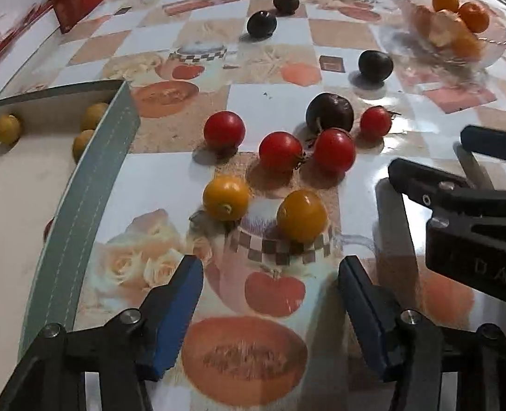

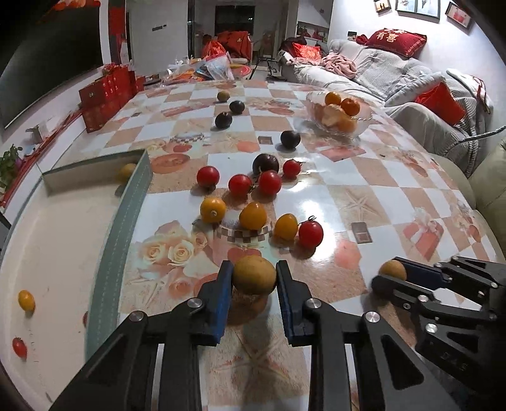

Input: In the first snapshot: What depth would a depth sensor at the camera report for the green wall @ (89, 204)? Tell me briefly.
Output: Depth: 12.9 cm.
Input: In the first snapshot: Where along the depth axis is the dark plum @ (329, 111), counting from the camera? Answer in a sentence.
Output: I'd say 14.5 cm.
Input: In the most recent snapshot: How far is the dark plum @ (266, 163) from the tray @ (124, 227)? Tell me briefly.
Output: Around 14.3 cm.
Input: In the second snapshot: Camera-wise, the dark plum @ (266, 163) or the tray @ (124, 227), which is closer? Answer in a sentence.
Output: Pretty sure it's the tray.
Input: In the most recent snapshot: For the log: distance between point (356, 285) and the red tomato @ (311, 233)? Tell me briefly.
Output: 5.9 cm or so.
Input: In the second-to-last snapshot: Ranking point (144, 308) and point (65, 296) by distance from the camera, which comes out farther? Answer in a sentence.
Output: The more distant is point (65, 296).
